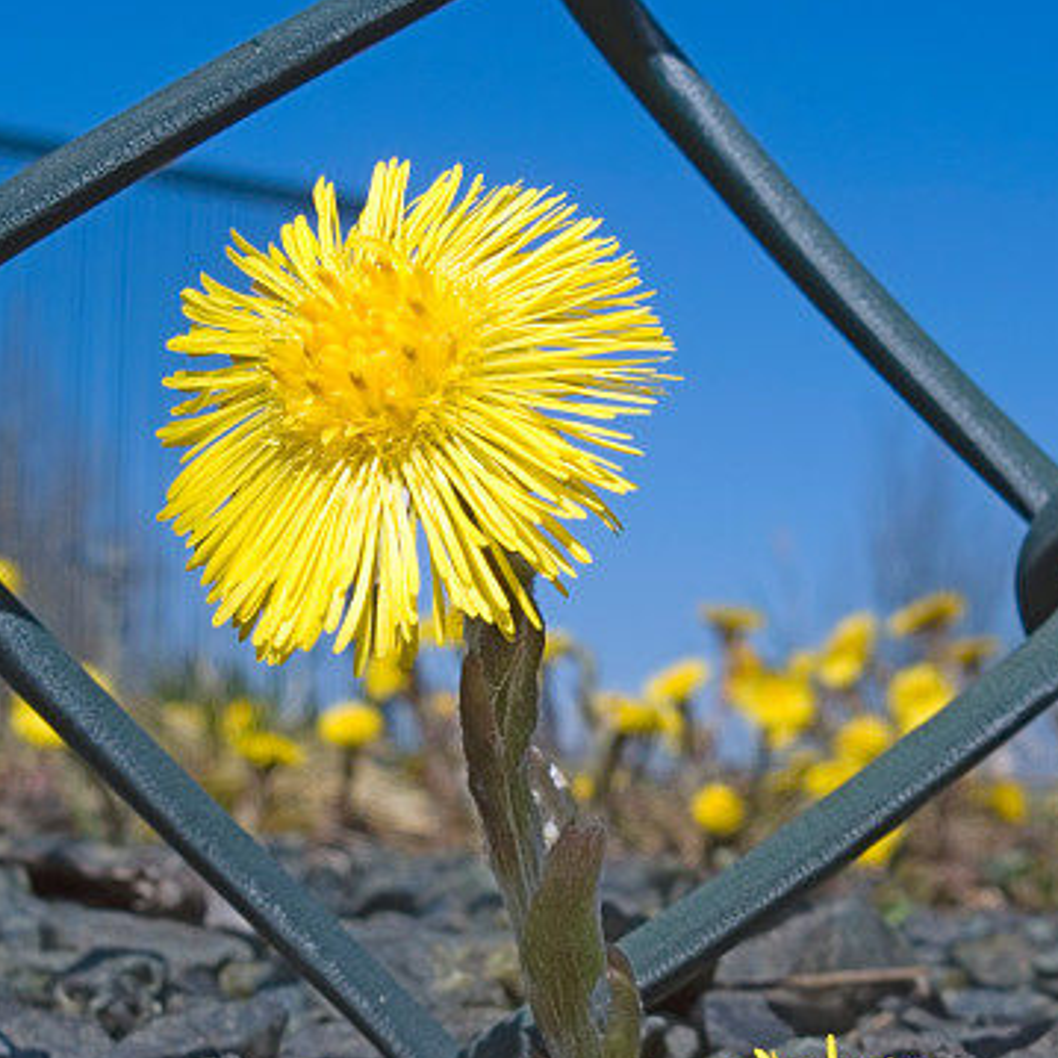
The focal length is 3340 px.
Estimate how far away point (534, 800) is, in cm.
21.6
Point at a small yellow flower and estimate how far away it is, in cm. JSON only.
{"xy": [405, 414], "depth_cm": 20.5}
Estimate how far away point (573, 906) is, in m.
0.212
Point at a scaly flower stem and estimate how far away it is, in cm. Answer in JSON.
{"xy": [564, 982], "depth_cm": 21.4}
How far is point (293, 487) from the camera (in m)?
0.208
